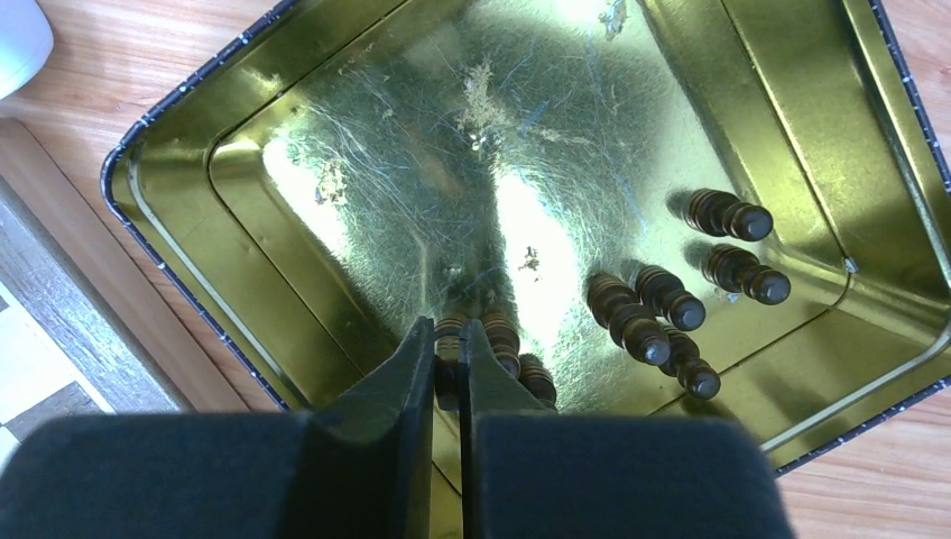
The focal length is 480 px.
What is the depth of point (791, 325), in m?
0.18
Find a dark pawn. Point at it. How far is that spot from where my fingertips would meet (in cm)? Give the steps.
Where the fingertips would meet: pixel (452, 330), depth: about 14.9 cm
Dark pawn: pixel (735, 270), depth: about 15.9 cm
Ahead = object depth - fingertip depth = 15.9 - 14.9 = 1.0 cm
Right of the fingertips: about 9.3 cm
Down from the fingertips: about -1.8 cm
Distance = sqrt(ahead^2 + right^2 + down^2) = sqrt(1.0^2 + 9.3^2 + (-1.8)^2) = 9.5 cm
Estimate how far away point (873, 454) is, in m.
0.20
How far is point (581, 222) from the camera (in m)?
0.17
